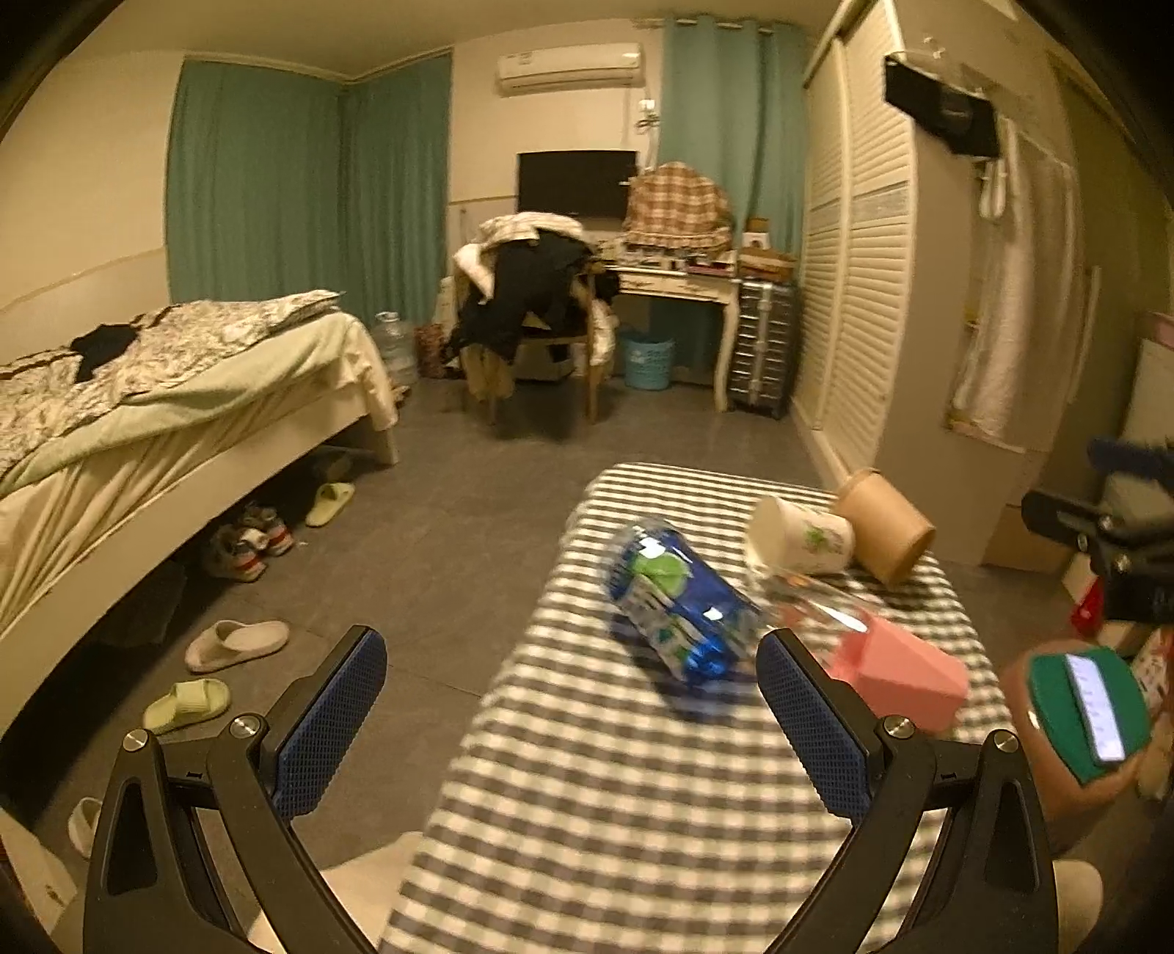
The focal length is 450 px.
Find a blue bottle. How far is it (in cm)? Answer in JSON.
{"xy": [682, 606], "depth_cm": 25.6}
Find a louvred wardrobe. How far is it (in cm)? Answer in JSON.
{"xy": [858, 257], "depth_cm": 131.1}
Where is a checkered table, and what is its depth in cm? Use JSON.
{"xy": [602, 823], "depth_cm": 19.2}
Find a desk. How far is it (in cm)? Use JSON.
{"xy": [682, 283], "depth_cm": 203.8}
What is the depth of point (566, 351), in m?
2.361
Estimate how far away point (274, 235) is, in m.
2.160
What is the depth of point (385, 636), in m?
0.947
